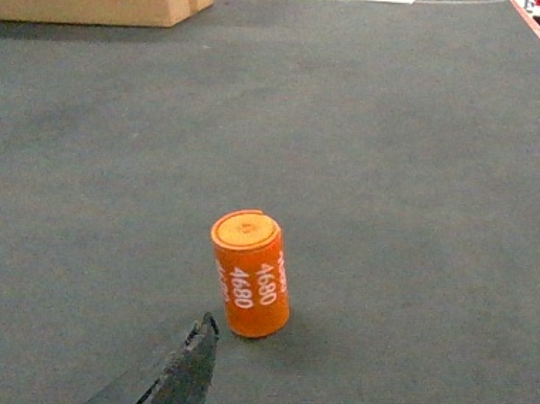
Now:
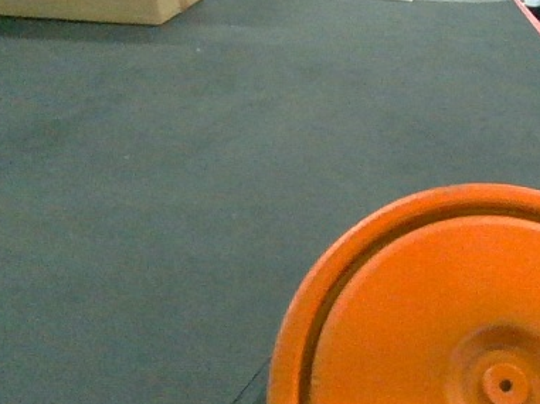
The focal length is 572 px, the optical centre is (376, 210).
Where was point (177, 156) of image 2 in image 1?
[181, 134]
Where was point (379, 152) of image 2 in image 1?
[368, 129]
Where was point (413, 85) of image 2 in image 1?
[405, 74]
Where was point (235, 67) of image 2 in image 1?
[239, 61]
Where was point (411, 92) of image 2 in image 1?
[403, 80]
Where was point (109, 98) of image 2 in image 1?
[121, 87]
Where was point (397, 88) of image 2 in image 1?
[390, 77]
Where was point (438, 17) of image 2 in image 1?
[436, 17]
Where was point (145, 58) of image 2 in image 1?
[155, 55]
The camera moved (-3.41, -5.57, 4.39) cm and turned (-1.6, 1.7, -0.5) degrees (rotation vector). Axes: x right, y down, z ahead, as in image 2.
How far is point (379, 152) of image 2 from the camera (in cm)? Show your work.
Same point in image 1: (368, 129)
Lens distortion: small
Without the rotation = (368, 129) rotated by (1.6, -1.7, 0.5) degrees = (352, 112)
Shift in y = 112 - 152 = -40 px
Pixels from centre = 112 - 210 = -98 px
Depth = (focal length * move down - pixels from centre * move ahead) / shift = (572 * (-5.57) - (-98) * 4.39) / (-40) = (-3186.04 - (-430.22)) / (-40) = -2755.82 / (-40) = 68.9 cm
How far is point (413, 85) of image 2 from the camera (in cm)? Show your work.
Same point in image 1: (405, 74)
Lens distortion: small
Without the rotation = (405, 74) rotated by (1.6, -1.7, 0.5) degrees = (389, 57)
Shift in y = 57 - 85 = -28 px
Pixels from centre = 57 - 210 = -153 px
Depth = (focal length * move down - pixels from centre * move ahead) / shift = (572 * (-5.57) - (-153) * 4.39) / (-28) = (-3186.04 - (-671.67)) / (-28) = -2514.37 / (-28) = 89.8 cm
